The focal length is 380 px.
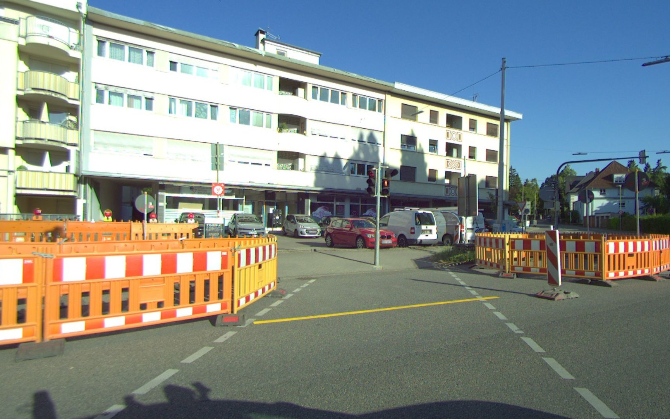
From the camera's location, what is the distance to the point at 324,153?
31335 millimetres

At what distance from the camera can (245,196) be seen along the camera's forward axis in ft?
95.5

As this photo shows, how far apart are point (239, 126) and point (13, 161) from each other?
13.1 metres

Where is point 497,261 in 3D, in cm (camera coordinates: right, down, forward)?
(457, 140, 1064)

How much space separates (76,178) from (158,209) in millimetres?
4695

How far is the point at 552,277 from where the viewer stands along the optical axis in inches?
292

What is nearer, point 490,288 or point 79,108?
point 490,288

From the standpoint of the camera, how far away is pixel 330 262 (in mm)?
12172

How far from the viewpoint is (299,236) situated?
939 inches

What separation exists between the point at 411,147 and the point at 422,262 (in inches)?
962

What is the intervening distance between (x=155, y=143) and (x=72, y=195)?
5.53 metres

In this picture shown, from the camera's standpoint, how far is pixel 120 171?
22811 mm

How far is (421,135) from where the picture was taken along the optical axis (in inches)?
1433

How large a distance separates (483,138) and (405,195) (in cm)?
1259

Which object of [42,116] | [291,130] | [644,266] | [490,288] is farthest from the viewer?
[291,130]

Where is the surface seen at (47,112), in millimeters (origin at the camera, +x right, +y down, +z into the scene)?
(-17225, -5559, 23070)

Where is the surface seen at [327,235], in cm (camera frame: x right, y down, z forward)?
(-38, 123, 1901)

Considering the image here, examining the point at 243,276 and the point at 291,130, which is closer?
the point at 243,276

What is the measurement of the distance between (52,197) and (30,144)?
4.67m

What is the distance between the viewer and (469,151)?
131ft

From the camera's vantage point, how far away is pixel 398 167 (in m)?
35.3

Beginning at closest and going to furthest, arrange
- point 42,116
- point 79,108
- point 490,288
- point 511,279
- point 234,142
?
point 490,288, point 511,279, point 42,116, point 79,108, point 234,142

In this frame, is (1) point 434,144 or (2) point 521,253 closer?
(2) point 521,253
